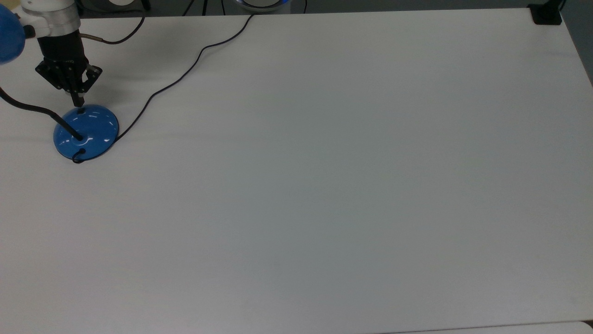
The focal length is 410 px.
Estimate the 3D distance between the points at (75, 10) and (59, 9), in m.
0.034
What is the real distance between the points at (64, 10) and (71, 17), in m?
0.020
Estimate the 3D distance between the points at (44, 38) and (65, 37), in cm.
3.4
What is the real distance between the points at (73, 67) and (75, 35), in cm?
6.6
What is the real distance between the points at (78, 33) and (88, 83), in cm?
10.2
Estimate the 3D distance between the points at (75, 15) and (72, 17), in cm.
0.9
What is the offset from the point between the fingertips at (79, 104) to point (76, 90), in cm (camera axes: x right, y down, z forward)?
1.5, -2.2, -4.1
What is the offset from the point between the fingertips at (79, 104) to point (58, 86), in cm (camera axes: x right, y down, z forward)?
-1.9, -2.8, -4.6
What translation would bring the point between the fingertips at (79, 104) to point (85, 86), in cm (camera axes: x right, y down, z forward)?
3.7, -2.8, -4.8
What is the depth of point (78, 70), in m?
0.826
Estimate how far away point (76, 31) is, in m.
0.787
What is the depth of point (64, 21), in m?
0.735
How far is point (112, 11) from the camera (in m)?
0.715
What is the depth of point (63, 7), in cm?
72.1
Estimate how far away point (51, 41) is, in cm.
75.4
